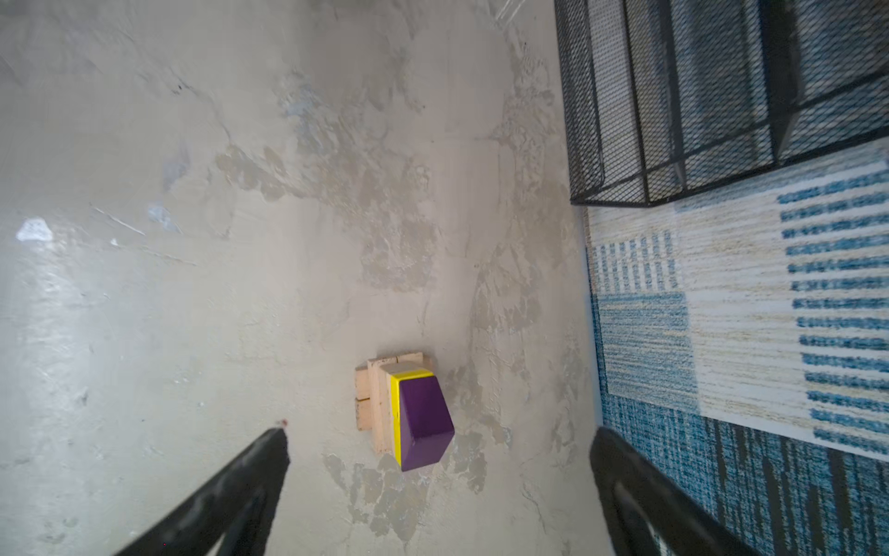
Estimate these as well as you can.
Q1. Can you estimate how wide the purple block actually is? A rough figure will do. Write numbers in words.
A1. three centimetres

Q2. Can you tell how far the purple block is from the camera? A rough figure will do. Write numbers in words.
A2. twenty centimetres

